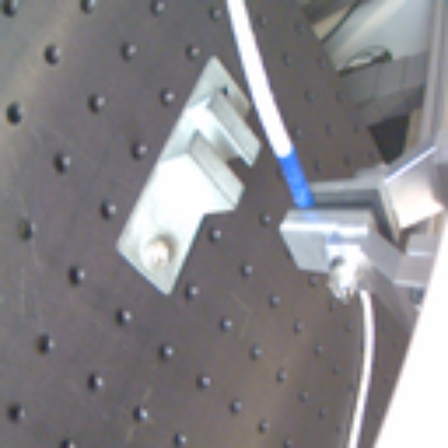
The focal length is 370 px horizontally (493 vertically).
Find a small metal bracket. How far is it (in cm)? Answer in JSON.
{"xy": [190, 176], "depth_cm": 15.3}
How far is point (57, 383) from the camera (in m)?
0.133
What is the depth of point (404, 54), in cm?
98.0
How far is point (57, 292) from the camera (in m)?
0.135
